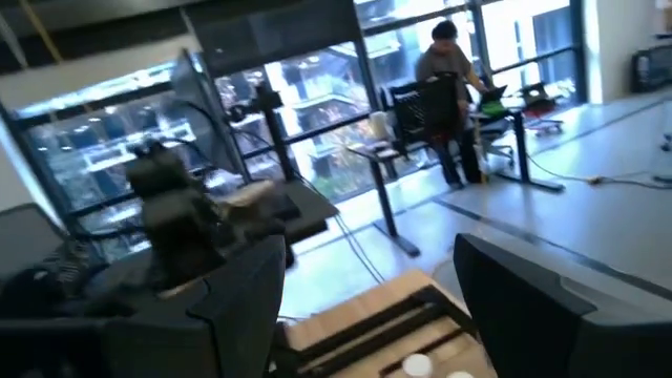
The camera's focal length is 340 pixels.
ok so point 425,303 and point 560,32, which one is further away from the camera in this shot Point 560,32 lies farther out.
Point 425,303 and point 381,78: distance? The distance is about 3.48 meters.
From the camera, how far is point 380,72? Point 380,72 sits about 3.81 meters away.
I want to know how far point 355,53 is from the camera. Maybe 3.70 meters.
